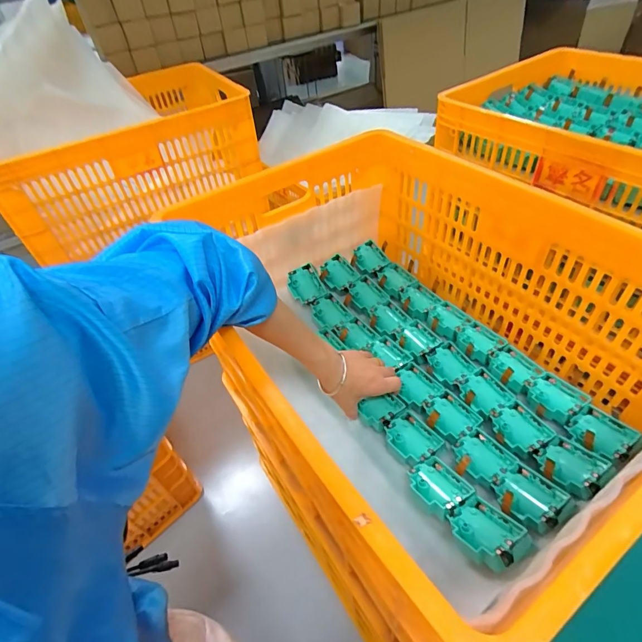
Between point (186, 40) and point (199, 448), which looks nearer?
point (199, 448)

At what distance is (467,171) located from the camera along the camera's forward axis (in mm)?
624

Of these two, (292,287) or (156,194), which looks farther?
(156,194)

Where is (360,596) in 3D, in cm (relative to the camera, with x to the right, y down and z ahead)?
(5.9, 40.6, 59.1)

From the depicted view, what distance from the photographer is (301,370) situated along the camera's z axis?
72.1 centimetres

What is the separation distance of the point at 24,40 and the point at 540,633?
4.202ft

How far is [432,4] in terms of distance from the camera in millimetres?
1707

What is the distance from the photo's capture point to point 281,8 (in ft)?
4.599

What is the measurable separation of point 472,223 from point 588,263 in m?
0.185

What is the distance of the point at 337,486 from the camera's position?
0.299 meters

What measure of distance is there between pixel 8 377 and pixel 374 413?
506 mm

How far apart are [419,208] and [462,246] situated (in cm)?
10.8

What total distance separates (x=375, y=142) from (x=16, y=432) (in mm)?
699

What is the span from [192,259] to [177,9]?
1358 mm

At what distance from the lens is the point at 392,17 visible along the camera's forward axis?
5.660ft

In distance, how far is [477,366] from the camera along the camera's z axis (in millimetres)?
690

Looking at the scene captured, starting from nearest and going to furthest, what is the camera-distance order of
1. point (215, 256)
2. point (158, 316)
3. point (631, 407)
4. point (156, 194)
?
1. point (158, 316)
2. point (215, 256)
3. point (631, 407)
4. point (156, 194)

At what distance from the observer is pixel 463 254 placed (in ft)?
2.378

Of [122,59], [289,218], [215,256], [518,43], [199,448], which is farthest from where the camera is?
[518,43]

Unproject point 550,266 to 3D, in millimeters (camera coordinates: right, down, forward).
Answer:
(340, -81, 596)

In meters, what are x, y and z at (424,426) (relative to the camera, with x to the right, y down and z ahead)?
(0.158, 0.161, 0.613)

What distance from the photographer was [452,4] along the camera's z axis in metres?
1.747

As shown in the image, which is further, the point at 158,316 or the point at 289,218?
the point at 289,218
